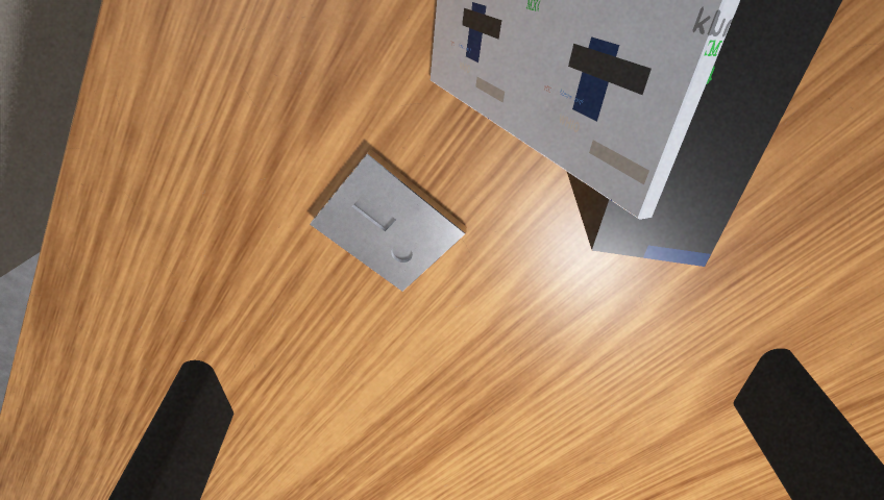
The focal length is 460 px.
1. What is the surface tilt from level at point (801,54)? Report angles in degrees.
0
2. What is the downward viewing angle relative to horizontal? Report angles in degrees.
57
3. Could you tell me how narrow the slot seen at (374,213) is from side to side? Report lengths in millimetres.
13
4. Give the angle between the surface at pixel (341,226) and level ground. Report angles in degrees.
0
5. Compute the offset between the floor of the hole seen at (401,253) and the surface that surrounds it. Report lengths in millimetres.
4
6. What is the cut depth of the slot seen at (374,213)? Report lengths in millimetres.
4
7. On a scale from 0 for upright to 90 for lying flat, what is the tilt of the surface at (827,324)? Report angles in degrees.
90
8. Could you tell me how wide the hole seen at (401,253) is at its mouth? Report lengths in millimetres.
16
